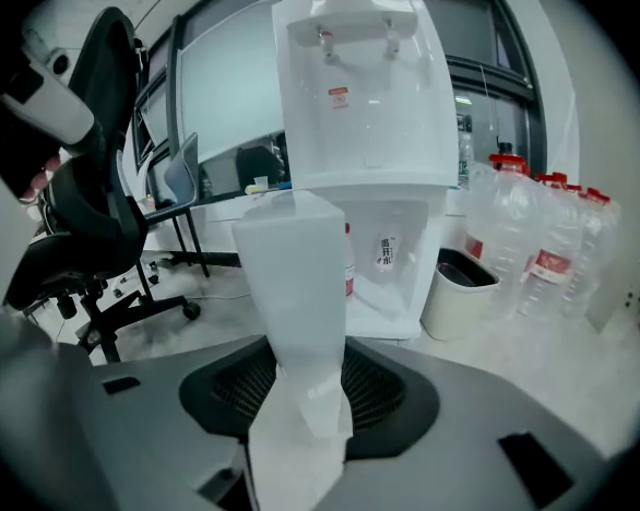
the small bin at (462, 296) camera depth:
31.2 cm
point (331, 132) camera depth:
26.4 cm
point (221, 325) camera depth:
50.2 cm
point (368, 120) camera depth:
24.2 cm
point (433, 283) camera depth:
37.5 cm
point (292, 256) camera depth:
5.6 cm
